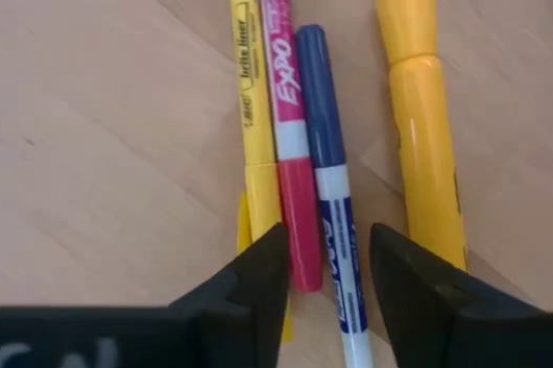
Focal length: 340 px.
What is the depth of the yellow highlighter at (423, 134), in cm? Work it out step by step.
Actual span: about 1.6 cm
Edge pixels: (399, 137), (449, 131)
Span in the image = sqrt((449 - 399)^2 + (137 - 131)^2) = 50 px
Depth = focal length * actual span / span in the image = 340 * 1.6 / 50 = 10.9 cm
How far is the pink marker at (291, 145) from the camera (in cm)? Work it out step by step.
Actual span: about 1.1 cm
Edge pixels: (276, 147), (308, 143)
Span in the image = sqrt((308 - 276)^2 + (147 - 143)^2) = 32 px
Depth = focal length * actual span / span in the image = 340 * 1.1 / 32 = 11.7 cm
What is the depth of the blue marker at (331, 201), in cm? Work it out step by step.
Actual span: about 1.0 cm
Edge pixels: (321, 203), (349, 198)
Span in the image = sqrt((349 - 321)^2 + (203 - 198)^2) = 28 px
Depth = focal length * actual span / span in the image = 340 * 1.0 / 28 = 12.1 cm
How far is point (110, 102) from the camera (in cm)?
12.3
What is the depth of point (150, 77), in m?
0.122
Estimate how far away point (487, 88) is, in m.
0.122
